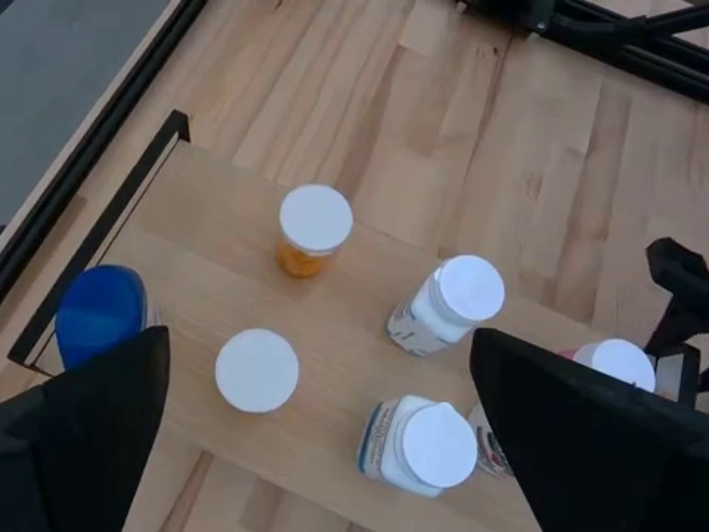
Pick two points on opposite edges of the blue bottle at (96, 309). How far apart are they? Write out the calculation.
True size ~ 4.6 cm
Edges: (55, 331), (143, 286)
Size in the image = sqrt((143 - 55)**2 + (331 - 286)**2) = 99 px
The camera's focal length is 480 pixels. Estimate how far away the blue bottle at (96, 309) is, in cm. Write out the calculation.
Depth = focal length * true size / size in the image = 480 * 4.6 / 99 = 22.3 cm
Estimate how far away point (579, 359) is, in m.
0.290
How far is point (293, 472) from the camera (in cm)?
30.4
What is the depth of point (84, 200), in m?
0.500
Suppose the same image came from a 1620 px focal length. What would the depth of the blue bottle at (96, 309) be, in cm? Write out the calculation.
Depth = focal length * true size / size in the image = 1620 * 4.6 / 99 = 75.3 cm
